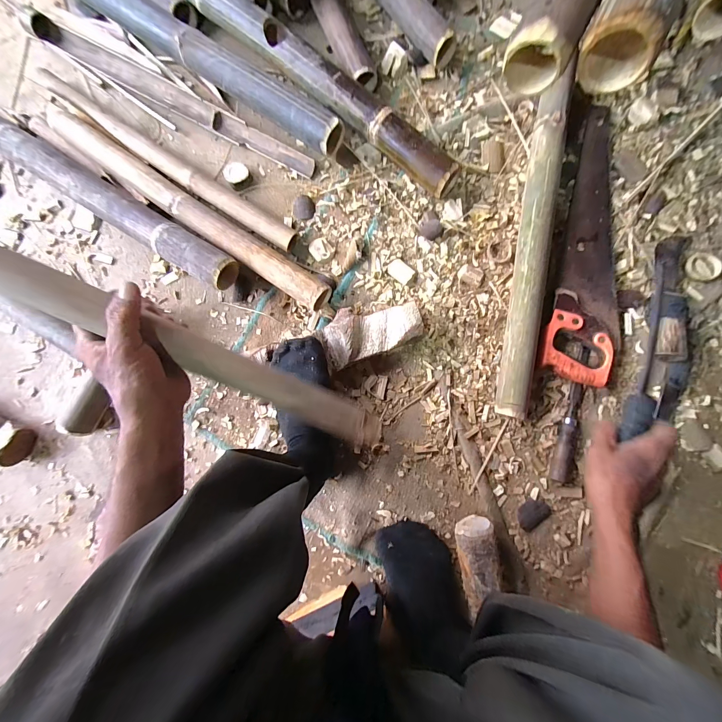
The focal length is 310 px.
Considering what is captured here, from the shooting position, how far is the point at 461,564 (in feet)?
1.625

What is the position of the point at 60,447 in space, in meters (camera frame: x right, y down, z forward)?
(-0.564, 0.163, 0.583)

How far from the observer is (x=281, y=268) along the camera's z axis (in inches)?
21.13

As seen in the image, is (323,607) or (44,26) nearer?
(323,607)

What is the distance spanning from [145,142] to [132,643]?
810 mm

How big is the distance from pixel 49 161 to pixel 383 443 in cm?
79.0

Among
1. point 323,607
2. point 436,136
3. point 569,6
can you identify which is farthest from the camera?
point 436,136

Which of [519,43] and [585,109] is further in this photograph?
[585,109]

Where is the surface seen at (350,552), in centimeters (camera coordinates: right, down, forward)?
(-1.8, 33.0, 53.4)

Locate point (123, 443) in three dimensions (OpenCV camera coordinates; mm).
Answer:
(-226, 78, 295)

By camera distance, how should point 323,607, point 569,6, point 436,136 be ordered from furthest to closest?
1. point 436,136
2. point 323,607
3. point 569,6

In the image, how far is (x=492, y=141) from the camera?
0.590 meters

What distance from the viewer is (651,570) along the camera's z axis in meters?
0.526

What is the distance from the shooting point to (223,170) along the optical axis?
1.981 ft

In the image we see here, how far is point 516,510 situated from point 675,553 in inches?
10.50

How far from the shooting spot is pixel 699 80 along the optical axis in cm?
58.8

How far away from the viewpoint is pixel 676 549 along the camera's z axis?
1.705 ft

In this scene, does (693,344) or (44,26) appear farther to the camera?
(44,26)

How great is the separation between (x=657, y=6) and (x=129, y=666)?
546mm

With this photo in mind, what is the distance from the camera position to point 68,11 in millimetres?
658

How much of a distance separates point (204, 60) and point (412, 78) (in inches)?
15.55

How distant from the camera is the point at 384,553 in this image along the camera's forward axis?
520 millimetres

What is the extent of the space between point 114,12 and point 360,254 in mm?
693
